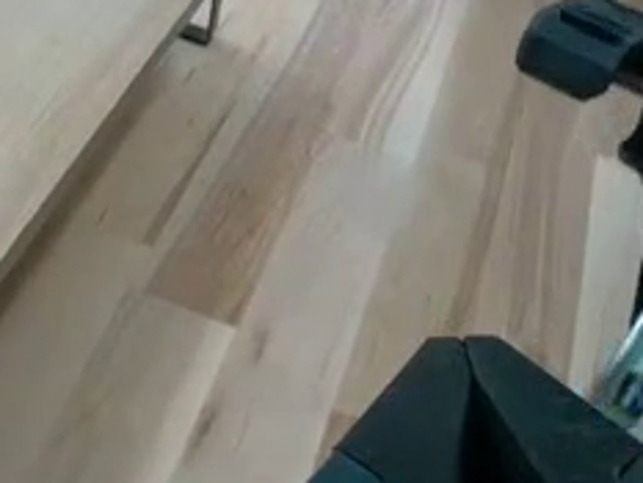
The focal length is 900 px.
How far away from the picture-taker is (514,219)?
41.2cm

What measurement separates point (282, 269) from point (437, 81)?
0.509ft

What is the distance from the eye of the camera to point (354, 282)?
1.215 ft

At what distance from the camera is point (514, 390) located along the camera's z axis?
85 mm

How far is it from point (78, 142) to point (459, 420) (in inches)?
10.72

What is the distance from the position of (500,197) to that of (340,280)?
98mm

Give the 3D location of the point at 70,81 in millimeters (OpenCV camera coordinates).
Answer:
(-94, -61, 346)

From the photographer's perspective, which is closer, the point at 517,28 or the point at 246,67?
the point at 246,67

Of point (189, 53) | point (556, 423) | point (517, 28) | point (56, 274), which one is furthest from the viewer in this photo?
point (517, 28)

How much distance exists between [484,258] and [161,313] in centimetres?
14.3

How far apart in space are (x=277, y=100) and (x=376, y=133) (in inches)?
1.97

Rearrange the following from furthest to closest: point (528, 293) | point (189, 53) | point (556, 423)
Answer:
1. point (189, 53)
2. point (528, 293)
3. point (556, 423)

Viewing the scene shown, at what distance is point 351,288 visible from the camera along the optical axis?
0.368 meters

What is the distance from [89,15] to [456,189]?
178 millimetres

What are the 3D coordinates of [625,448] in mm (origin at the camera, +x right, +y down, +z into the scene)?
(25, 17, 72)

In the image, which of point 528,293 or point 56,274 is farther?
point 528,293

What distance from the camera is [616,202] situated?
1.421 feet

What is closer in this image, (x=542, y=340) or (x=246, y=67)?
(x=542, y=340)

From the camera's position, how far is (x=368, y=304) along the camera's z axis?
0.364 m

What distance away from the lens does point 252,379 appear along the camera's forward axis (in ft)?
1.091

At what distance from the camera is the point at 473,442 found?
8.6 cm

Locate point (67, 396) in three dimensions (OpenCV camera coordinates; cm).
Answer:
(-8.6, 5.3, 31.4)

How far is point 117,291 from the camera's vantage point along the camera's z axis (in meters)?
0.345
